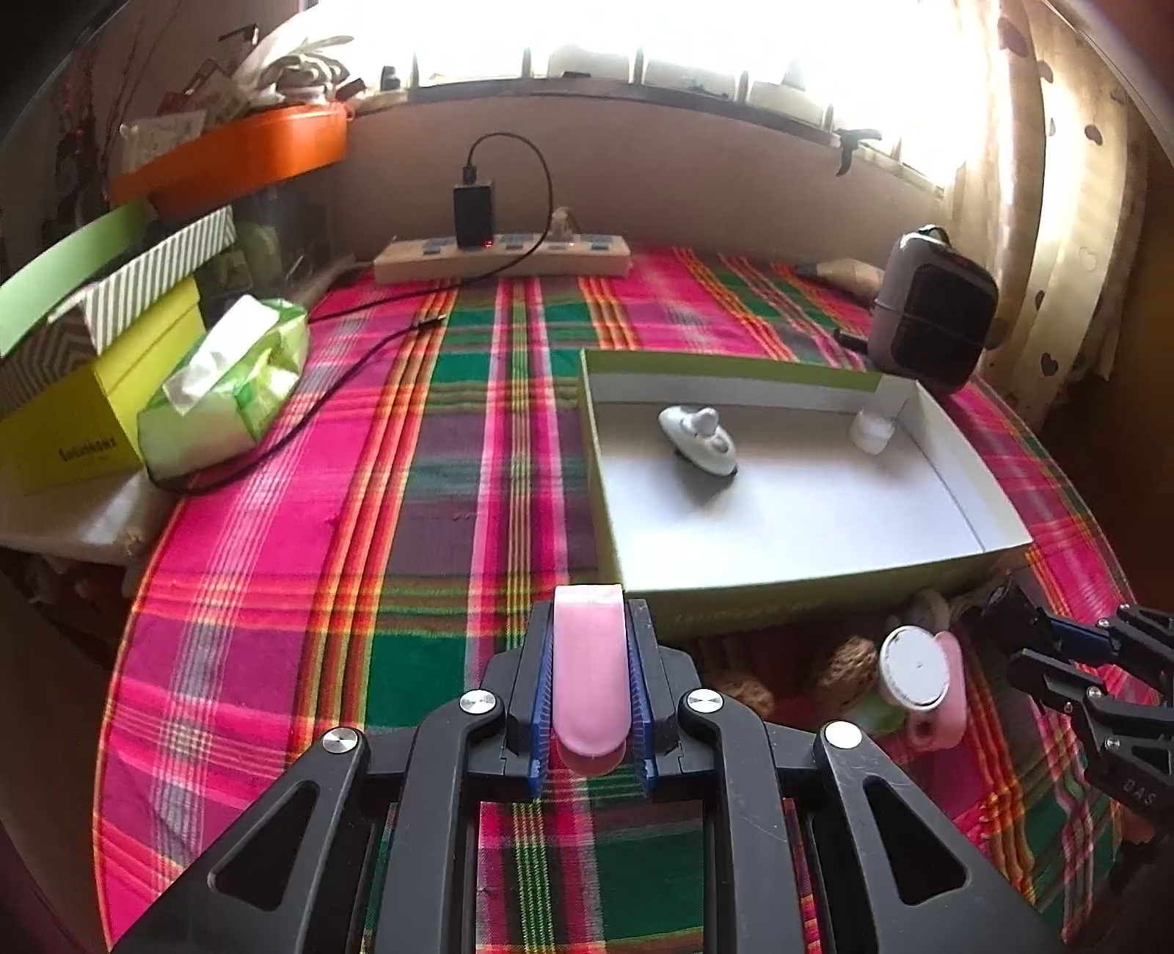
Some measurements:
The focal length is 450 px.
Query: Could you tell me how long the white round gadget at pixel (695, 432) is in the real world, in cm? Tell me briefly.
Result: It comes to about 4.3 centimetres.
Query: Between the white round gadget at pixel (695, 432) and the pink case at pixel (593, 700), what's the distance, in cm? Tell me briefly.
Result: About 14.4 centimetres apart.
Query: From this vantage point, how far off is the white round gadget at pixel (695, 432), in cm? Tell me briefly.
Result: Approximately 20.7 centimetres.
